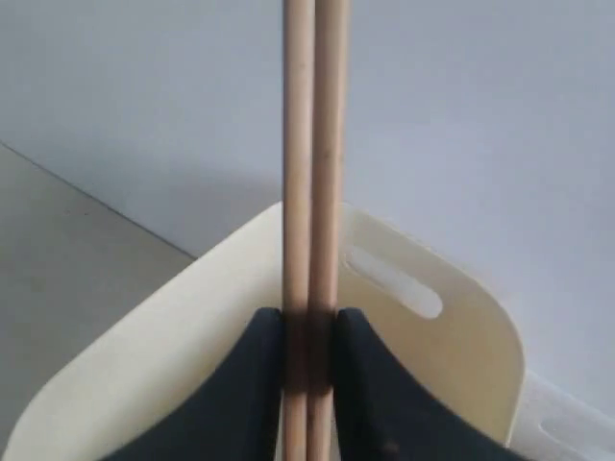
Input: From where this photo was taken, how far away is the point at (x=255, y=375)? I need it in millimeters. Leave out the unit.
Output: 84
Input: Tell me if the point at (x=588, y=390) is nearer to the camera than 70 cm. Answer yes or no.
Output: Yes.
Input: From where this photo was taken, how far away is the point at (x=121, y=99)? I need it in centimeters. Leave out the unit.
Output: 39.0
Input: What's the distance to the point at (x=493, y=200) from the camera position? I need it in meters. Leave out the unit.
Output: 0.274
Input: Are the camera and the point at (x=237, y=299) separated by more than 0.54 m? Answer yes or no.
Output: No.
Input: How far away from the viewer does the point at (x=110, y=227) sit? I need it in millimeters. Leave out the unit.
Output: 467
